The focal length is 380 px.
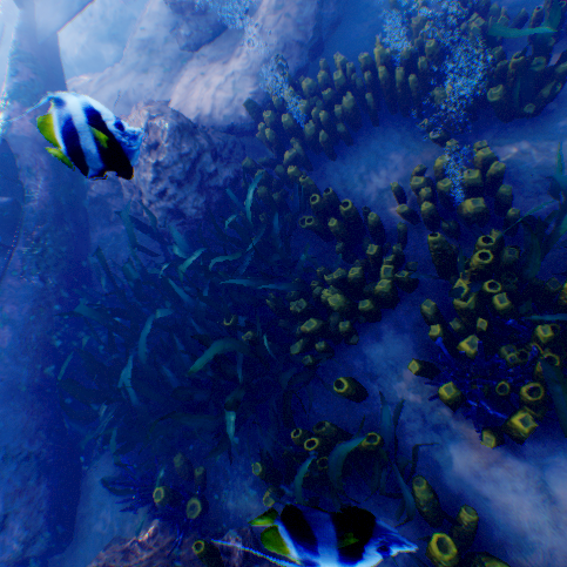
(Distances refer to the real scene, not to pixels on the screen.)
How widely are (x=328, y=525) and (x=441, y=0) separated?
6.18 metres

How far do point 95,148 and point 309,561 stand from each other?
186 centimetres

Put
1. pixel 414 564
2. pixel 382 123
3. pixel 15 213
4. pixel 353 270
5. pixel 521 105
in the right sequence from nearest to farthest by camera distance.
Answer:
pixel 414 564 < pixel 353 270 < pixel 521 105 < pixel 382 123 < pixel 15 213

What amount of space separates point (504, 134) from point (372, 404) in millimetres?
3214

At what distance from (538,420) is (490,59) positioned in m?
3.54

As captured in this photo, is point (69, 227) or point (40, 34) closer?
point (69, 227)

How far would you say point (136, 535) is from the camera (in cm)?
399

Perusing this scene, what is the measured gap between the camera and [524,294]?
3332 mm

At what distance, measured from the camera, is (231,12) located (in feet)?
20.4

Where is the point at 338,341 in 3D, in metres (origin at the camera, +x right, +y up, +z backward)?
(0.57, -0.59, -3.98)

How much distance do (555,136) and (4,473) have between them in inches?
273

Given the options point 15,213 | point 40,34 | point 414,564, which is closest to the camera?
point 414,564

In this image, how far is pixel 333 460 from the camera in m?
2.91

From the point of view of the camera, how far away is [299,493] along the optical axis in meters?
2.98

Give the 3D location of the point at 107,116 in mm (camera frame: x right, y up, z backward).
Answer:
(-699, 662, -1441)

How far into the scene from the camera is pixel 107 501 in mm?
4445

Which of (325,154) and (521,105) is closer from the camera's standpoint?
(521,105)

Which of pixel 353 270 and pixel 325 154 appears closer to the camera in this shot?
pixel 353 270

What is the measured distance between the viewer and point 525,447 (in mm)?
2963

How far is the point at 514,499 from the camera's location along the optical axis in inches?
111

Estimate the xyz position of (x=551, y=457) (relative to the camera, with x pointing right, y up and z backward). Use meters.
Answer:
(1.96, -1.27, -2.87)

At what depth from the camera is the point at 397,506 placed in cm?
308

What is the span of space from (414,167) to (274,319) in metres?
2.44
